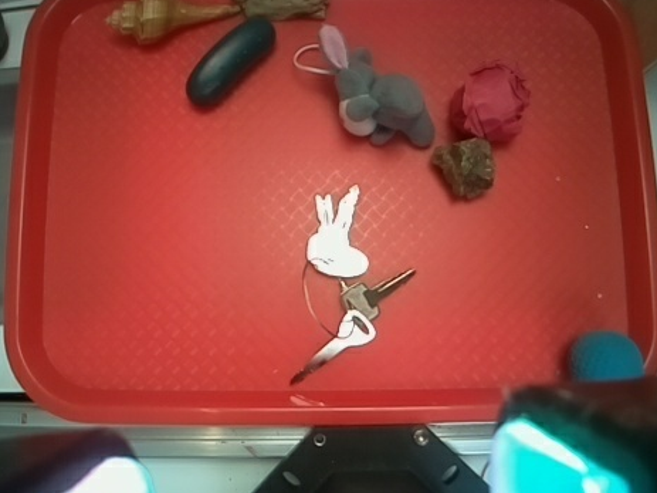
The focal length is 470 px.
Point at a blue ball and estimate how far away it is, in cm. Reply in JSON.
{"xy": [602, 357], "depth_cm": 27.6}
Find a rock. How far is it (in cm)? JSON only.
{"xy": [464, 166], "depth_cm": 27.7}
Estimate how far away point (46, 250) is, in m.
0.293
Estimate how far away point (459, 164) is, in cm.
27.7
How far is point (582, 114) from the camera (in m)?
0.309
